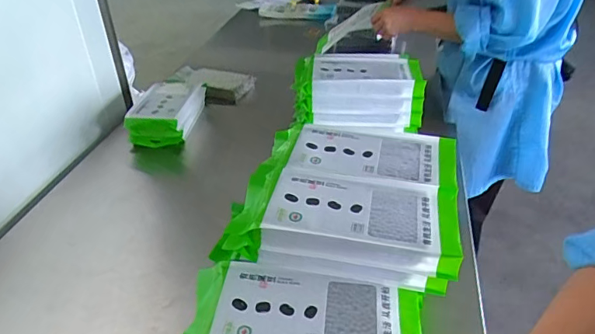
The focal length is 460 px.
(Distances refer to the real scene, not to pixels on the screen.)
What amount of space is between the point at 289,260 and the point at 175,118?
0.585 m

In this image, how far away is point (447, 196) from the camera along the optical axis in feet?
1.949

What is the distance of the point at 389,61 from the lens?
1.044 metres

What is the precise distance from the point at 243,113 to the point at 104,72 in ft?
1.133

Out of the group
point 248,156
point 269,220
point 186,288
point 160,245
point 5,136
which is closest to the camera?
point 269,220

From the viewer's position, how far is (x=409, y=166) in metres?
0.644

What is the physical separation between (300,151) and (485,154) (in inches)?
31.58

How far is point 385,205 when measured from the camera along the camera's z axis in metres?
0.576

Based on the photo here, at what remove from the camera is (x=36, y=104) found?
3.082 ft

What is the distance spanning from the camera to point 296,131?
73.1cm

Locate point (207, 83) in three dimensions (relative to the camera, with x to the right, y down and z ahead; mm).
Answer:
(-247, -228, 1269)

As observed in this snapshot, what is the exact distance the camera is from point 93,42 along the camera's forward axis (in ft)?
3.506

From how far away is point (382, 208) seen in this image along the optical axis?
1.875ft

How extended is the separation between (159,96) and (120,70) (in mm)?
147

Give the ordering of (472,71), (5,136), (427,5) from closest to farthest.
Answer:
(5,136), (472,71), (427,5)

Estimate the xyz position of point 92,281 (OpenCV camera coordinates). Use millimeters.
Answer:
(-319, 178, 723)

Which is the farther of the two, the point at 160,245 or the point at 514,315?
the point at 514,315

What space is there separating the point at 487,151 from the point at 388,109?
464 millimetres

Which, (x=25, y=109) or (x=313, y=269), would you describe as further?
(x=25, y=109)

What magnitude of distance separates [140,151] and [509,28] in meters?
0.916

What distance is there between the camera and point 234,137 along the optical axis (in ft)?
3.631

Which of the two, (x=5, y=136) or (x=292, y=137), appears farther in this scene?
(x=5, y=136)

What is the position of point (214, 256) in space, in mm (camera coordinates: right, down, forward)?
(-106, 115, 597)
